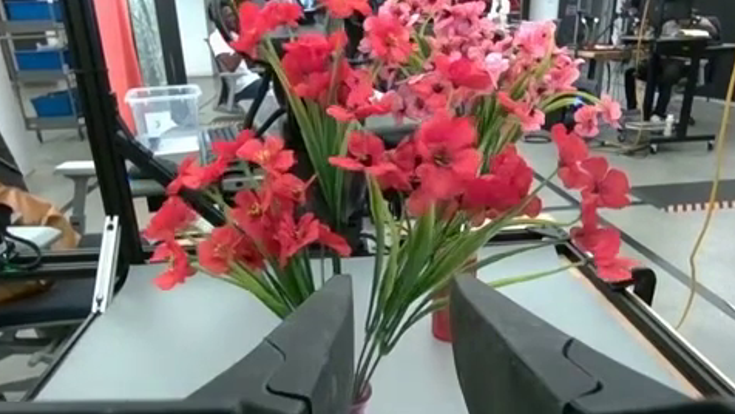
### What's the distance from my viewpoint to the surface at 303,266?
13.5 inches.

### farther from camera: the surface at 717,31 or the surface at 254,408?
The surface at 717,31.

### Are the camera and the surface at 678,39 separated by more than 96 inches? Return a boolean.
True

